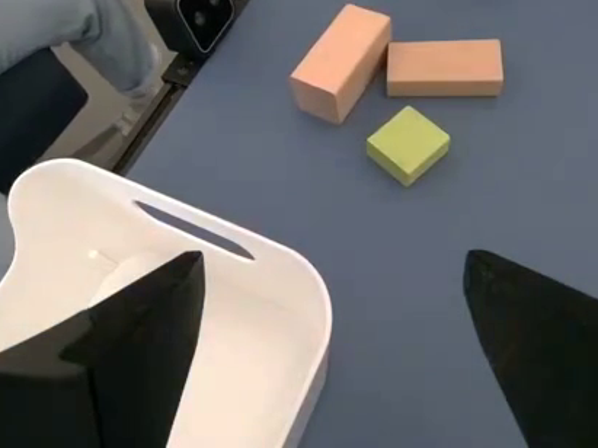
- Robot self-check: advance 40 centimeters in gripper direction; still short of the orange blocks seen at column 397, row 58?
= Nope.
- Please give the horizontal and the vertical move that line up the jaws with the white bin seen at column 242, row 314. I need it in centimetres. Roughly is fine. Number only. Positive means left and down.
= [3, 8]
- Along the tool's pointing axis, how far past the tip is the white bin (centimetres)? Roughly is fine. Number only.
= 9
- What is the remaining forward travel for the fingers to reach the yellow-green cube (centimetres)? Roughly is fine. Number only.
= 13
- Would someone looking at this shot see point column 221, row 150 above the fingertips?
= Yep.
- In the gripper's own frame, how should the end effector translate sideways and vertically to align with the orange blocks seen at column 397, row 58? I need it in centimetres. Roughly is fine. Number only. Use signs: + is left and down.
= [-5, -3]
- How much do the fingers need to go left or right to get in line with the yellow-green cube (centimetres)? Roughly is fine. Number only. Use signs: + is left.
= -5
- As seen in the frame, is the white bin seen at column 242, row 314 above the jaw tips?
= Nope.
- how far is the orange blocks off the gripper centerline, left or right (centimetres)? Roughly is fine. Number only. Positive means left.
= -5
